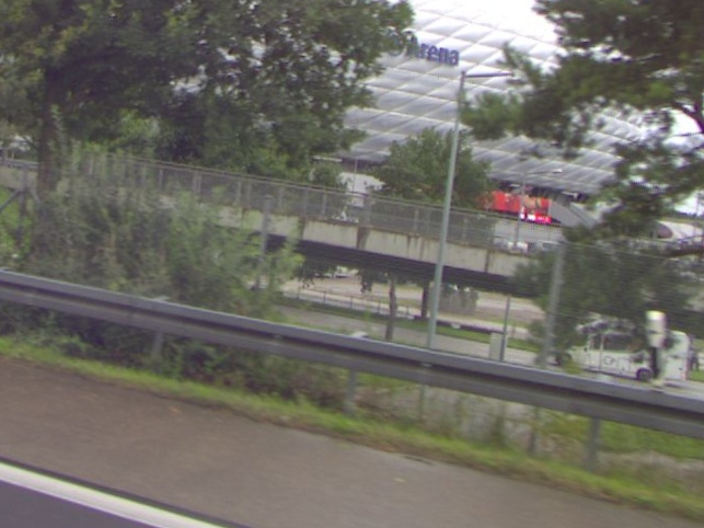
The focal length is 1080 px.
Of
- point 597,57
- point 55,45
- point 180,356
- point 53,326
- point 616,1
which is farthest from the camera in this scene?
point 597,57

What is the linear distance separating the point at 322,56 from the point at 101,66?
3.18m

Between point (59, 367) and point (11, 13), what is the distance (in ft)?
17.1

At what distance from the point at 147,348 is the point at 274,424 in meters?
2.32

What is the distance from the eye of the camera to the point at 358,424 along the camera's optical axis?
9281mm

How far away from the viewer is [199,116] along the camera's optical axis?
15.0m

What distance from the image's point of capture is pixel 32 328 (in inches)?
445

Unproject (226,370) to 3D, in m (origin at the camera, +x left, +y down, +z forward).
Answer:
(1.26, 1.02, 10.82)

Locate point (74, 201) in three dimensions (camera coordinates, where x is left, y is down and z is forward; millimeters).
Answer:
(3048, -652, 11679)

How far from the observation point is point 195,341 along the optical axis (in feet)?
35.9

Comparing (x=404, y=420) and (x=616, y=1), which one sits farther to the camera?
(x=616, y=1)

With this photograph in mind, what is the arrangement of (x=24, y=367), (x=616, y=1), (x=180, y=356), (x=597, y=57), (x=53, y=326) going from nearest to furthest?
(x=24, y=367) → (x=180, y=356) → (x=53, y=326) → (x=616, y=1) → (x=597, y=57)

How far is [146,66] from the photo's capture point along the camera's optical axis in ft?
47.1

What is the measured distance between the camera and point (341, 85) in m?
14.8

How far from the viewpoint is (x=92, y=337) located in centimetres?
1123

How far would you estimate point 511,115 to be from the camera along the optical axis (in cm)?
1522

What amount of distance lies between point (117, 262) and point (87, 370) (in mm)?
1194

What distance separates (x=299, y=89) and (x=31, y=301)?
5.52 metres

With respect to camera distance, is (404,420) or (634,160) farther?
(634,160)

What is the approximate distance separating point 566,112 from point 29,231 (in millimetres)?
7004

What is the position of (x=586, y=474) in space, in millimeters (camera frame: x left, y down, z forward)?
(-1705, 1543, 9091)

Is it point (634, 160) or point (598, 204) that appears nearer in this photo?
point (598, 204)

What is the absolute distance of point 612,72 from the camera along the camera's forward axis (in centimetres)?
1389
